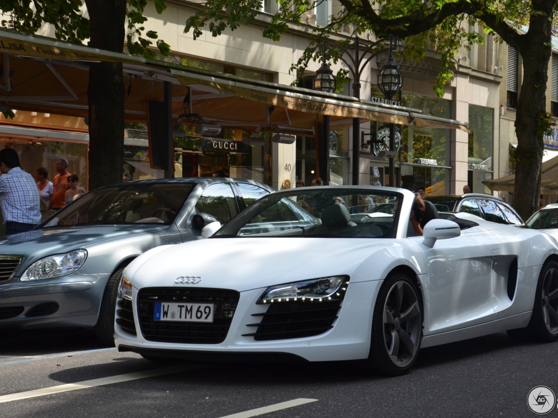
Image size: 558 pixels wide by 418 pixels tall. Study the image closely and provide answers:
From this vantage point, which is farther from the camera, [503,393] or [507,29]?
[507,29]

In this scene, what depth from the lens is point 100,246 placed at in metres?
7.49

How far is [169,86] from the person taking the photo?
42.8ft

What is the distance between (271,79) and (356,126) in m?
7.20

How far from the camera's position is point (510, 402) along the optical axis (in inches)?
197

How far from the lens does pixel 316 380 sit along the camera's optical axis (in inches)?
219

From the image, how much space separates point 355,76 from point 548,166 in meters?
13.1

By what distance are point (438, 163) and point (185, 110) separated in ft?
64.0

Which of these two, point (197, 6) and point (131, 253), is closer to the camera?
point (131, 253)

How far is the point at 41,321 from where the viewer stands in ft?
23.6

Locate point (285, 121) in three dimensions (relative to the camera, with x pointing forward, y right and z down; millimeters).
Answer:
(17734, 132, -1802)

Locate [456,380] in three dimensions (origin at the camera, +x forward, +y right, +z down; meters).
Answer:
(5.67, 1.17, 1.13)

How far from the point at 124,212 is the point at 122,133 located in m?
3.49

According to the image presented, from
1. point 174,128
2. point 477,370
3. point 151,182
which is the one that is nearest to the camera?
point 477,370

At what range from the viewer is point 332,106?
44.5 ft

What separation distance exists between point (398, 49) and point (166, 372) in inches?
647

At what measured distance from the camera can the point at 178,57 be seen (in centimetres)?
2130

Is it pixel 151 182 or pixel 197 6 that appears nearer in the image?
pixel 151 182

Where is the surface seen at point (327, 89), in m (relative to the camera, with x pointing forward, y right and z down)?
(18.09, 1.03, -2.51)

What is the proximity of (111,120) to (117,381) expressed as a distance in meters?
6.55

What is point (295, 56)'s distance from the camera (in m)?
24.5

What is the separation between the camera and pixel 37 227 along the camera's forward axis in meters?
8.88

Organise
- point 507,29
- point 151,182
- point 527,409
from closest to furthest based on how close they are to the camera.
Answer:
point 527,409 < point 151,182 < point 507,29
